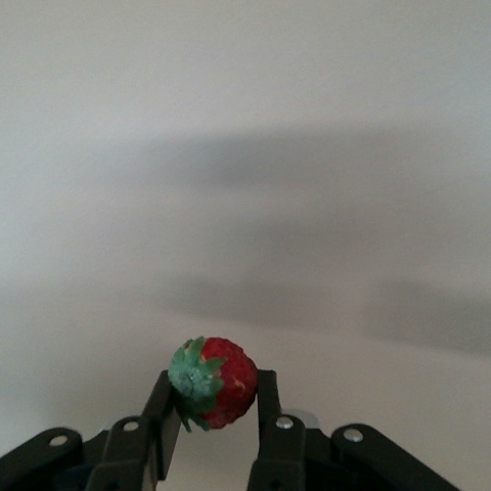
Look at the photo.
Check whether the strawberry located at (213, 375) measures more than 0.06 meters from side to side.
No
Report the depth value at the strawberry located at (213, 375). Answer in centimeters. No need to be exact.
14 centimeters
